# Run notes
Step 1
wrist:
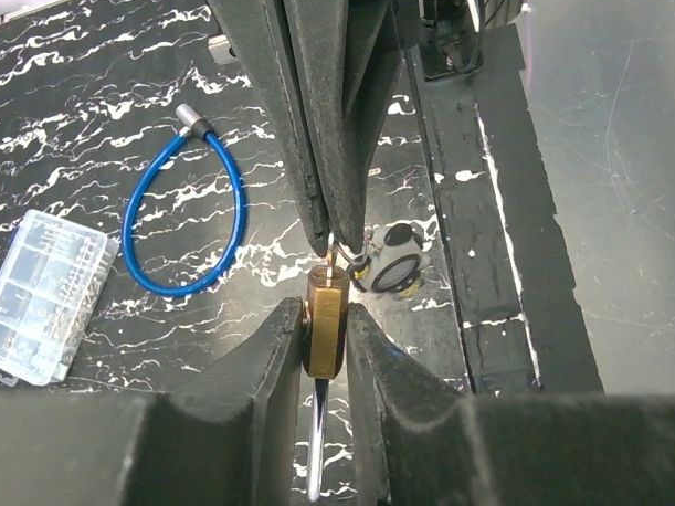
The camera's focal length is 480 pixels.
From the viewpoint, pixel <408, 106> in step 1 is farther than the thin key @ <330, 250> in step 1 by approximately 43.9 centimetres.
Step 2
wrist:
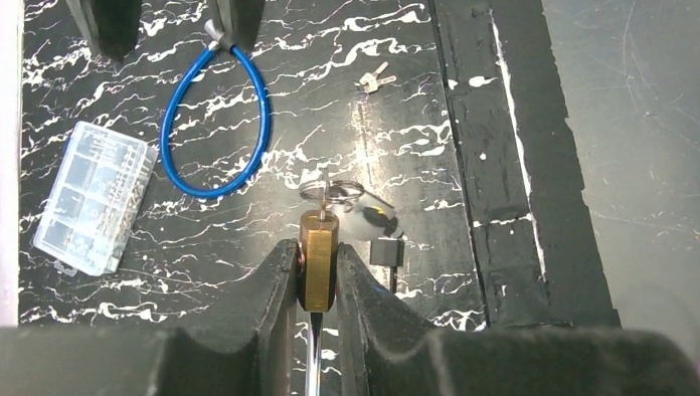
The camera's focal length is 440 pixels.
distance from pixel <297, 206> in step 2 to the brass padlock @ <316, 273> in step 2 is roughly 43.2 centimetres
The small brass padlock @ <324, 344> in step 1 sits 12.8 centimetres from the camera.
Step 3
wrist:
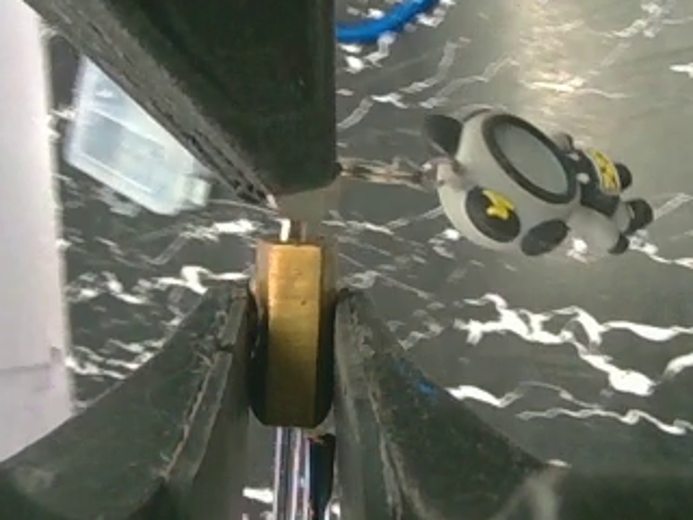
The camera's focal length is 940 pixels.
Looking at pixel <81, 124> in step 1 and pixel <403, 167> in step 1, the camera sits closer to pixel <403, 167> in step 1.
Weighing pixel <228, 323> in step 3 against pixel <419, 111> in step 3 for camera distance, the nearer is pixel <228, 323> in step 3.
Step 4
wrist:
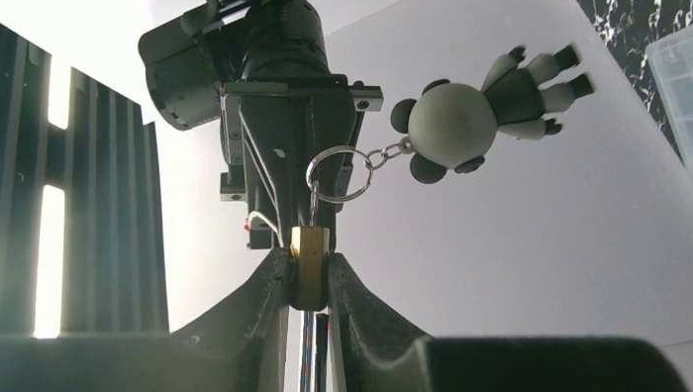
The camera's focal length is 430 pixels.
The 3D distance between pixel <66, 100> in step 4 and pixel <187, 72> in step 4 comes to 285.4 centimetres.
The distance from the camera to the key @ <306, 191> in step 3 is 13.4 centimetres.
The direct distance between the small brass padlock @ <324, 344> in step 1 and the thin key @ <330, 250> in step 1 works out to 2.9 centimetres.
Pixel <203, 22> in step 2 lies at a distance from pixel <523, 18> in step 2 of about 44.3 centimetres.
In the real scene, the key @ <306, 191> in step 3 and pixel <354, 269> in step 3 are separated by 47.1 centimetres, point to point.
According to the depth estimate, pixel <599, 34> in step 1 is 54.5 centimetres from the camera.
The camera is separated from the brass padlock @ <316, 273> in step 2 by 12.7 centimetres.
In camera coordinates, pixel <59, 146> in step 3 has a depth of 83.0 centimetres.
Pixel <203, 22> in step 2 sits 64.1 centimetres from the camera.
